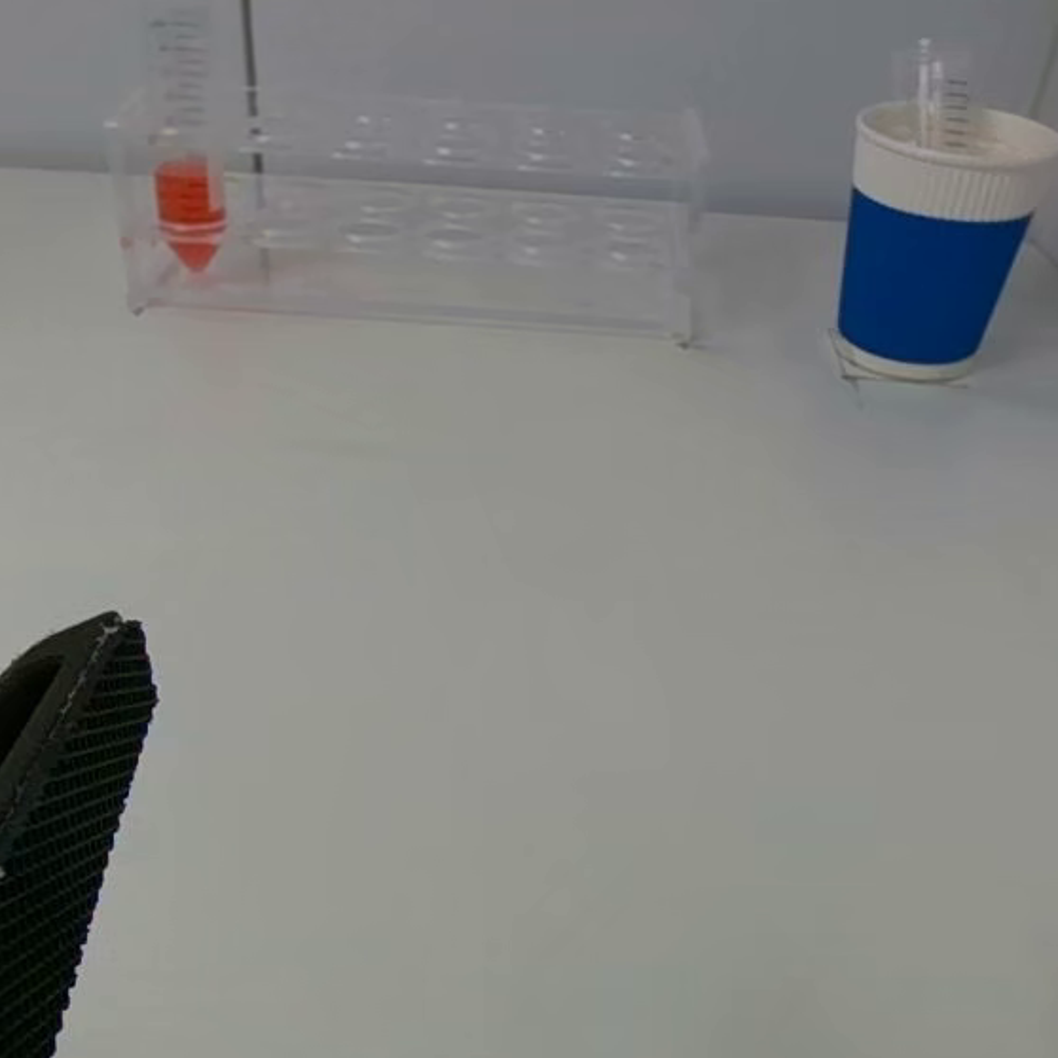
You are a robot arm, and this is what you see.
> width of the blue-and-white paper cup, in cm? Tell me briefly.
That'd be about 6.3 cm.
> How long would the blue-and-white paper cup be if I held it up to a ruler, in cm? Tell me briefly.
around 8.8 cm
